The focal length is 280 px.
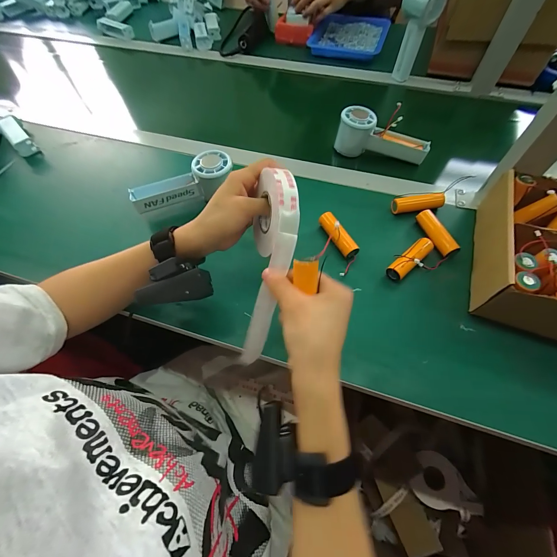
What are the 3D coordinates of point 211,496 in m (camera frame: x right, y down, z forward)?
(-0.051, 0.167, 0.212)

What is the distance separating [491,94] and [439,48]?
14.4 cm

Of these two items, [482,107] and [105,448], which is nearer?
[105,448]

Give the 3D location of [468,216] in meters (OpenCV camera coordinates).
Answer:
(0.283, -0.092, 0.410)

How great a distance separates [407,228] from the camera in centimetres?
40.1

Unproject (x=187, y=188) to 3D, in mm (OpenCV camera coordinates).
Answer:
(-132, -130, 400)

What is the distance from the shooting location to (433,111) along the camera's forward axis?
63.7 cm

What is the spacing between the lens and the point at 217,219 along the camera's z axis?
277 mm

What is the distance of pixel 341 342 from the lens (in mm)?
214

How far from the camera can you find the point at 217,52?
66.1cm

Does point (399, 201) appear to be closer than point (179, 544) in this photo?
No

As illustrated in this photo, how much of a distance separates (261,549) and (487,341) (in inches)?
12.12

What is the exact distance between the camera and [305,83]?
0.810 metres

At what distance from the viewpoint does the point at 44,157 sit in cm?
51.9

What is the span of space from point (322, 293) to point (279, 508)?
338 mm

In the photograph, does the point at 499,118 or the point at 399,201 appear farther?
the point at 499,118

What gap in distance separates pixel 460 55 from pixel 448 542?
104.1 centimetres

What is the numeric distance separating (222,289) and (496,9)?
69.0 centimetres

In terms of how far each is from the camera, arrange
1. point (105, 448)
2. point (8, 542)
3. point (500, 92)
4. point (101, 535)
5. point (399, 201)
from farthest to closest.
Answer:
point (500, 92)
point (399, 201)
point (105, 448)
point (101, 535)
point (8, 542)

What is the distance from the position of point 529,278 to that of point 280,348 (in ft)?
0.849

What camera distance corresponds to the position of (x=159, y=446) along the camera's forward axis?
21.3 cm

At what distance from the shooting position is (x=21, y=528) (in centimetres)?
13.4

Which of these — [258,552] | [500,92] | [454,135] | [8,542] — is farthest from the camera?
[454,135]
